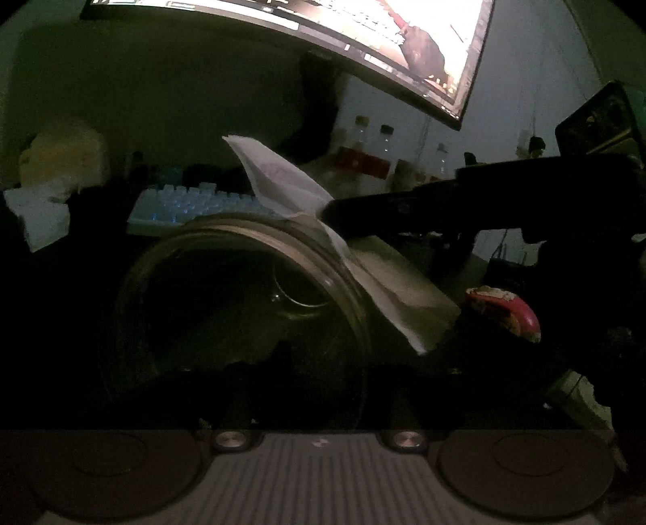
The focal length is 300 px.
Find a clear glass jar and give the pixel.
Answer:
[226,225]

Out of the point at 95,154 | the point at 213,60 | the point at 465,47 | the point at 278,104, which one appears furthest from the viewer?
the point at 278,104

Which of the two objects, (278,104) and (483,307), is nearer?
(483,307)

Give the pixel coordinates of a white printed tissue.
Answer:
[282,181]

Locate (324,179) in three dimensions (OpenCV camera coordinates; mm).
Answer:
(12, -221, 651)

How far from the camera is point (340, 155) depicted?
59.7 centimetres

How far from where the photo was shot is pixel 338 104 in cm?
57.7

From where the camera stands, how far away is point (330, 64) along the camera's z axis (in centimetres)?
31.0

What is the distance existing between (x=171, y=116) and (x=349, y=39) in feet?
1.134

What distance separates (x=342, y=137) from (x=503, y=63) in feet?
2.290

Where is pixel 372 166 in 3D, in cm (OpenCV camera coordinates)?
(11.5, -24.1, 61.2)

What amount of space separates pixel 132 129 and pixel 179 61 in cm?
15.1

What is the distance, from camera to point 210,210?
341 mm

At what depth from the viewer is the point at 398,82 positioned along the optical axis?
0.353m

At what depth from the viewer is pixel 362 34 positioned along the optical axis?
0.296 meters

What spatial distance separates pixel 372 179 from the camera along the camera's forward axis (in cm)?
69.7

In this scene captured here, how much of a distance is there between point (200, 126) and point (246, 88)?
4.45 inches

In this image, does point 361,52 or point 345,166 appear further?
point 345,166

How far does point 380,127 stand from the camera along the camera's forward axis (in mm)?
633
